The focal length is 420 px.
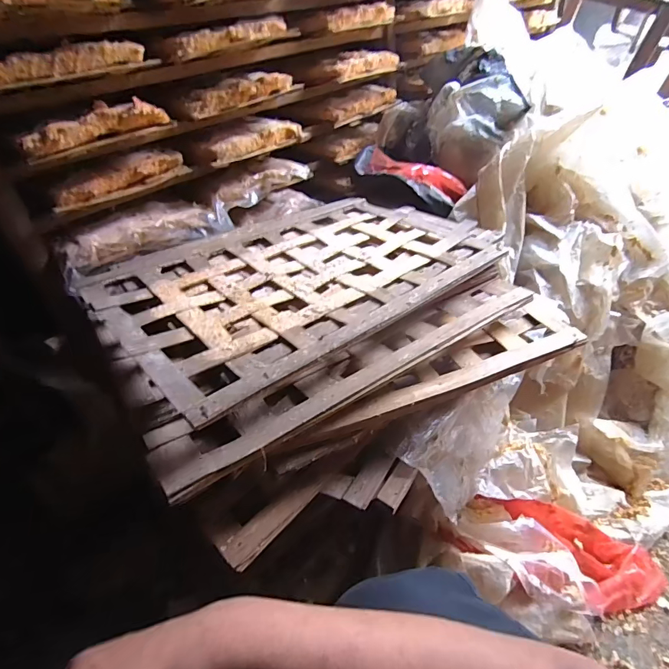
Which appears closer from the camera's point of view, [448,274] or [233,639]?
[233,639]

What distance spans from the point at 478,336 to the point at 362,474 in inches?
10.10

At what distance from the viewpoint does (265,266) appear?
62.9 cm

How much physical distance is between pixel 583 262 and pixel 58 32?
0.902 meters

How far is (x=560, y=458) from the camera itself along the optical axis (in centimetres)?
65.3

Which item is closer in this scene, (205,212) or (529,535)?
(529,535)

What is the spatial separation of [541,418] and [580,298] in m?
0.230

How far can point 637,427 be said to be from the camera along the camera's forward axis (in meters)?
0.855

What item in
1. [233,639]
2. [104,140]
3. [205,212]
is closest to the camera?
[233,639]

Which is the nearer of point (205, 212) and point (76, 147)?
point (76, 147)

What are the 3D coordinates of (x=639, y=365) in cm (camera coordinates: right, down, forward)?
(66.9, 6.8, 92.8)

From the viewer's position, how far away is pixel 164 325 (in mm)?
507

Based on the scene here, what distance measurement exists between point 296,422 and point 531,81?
101.4cm

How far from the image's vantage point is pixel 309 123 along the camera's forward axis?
96.8 cm

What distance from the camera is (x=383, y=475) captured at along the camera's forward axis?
49.5cm

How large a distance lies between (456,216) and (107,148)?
2.069 ft

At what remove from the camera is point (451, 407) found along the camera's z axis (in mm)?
580

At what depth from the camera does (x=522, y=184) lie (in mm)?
817

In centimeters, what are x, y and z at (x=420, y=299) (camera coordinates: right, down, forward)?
(11.0, -4.4, 53.9)

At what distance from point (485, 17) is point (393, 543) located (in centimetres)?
119.0

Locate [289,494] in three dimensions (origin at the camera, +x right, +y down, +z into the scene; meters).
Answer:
(-0.049, 0.175, 0.463)

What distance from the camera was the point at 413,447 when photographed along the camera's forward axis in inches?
20.55

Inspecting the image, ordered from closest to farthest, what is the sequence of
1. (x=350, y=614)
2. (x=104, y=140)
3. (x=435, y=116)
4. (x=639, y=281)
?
(x=350, y=614) → (x=104, y=140) → (x=639, y=281) → (x=435, y=116)
